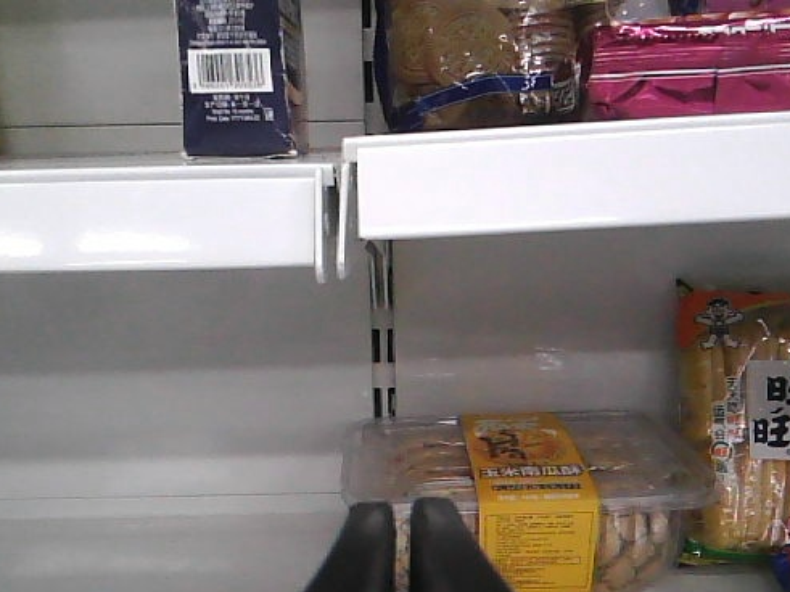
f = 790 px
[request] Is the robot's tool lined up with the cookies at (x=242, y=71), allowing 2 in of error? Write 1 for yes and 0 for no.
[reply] 0
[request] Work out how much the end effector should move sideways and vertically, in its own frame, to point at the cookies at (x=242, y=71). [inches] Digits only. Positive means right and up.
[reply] -2.2, 2.6
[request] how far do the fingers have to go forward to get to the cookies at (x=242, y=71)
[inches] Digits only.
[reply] 8.7
